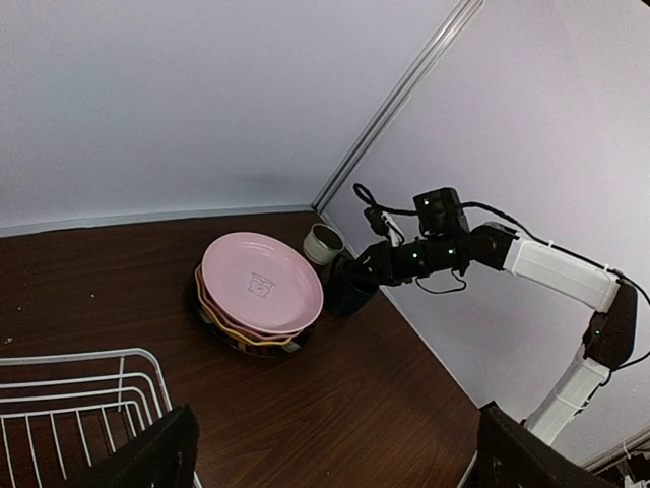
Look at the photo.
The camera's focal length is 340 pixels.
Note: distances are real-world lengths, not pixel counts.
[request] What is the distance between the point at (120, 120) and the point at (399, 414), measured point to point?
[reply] The distance from the point at (120, 120) to the point at (399, 414) is 66.6 centimeters.
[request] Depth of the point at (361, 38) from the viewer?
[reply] Relative to the camera, the point at (361, 38) sits at a depth of 57.8 centimeters.
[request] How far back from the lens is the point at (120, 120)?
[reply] The distance from the camera to the point at (120, 120) is 40.7 centimeters.
